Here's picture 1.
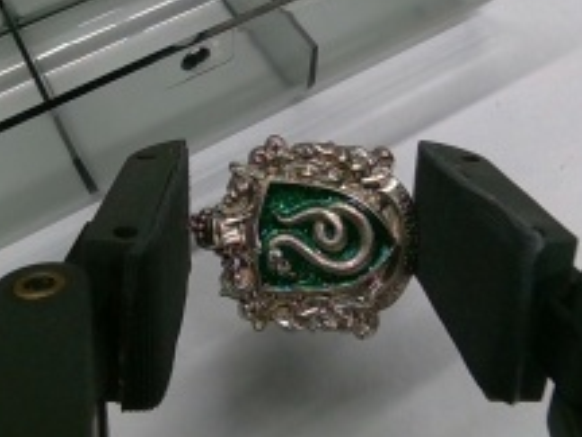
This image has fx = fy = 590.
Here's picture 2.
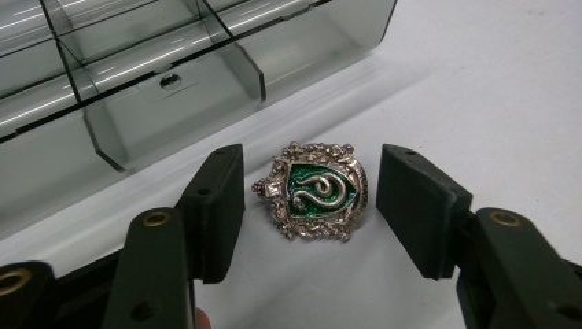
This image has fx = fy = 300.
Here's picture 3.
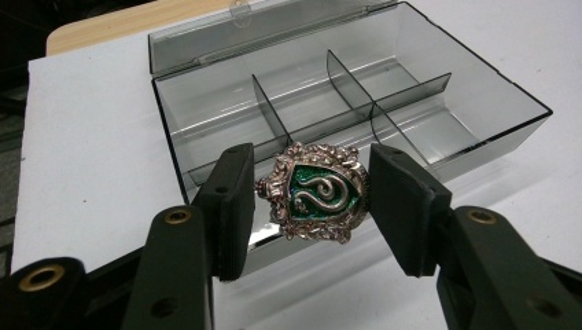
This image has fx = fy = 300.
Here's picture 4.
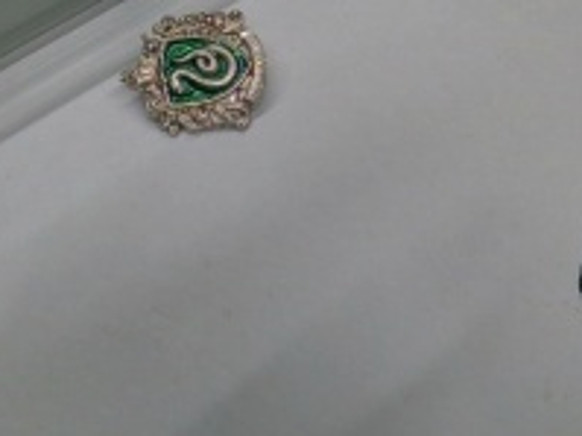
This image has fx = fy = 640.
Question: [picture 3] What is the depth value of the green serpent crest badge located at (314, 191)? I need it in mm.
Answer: approximately 90 mm

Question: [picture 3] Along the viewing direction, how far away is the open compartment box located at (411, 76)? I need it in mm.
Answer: approximately 230 mm

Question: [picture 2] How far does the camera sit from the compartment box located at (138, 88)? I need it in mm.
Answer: approximately 81 mm

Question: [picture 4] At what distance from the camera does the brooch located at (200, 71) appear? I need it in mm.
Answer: approximately 169 mm

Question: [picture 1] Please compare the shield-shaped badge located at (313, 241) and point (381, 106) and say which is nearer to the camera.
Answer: the shield-shaped badge located at (313, 241)

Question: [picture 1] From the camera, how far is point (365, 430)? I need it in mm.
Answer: approximately 122 mm

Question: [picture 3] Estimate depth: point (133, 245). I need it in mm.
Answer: approximately 166 mm

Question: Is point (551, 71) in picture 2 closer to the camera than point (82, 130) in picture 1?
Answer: no

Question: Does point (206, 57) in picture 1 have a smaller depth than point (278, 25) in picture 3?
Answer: yes

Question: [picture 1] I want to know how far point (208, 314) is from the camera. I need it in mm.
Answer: approximately 132 mm

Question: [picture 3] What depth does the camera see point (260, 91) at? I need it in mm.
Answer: approximately 198 mm

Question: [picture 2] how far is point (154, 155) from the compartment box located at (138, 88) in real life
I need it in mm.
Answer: approximately 38 mm

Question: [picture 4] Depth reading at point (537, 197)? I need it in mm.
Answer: approximately 162 mm

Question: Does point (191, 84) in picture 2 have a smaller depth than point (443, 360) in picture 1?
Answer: yes

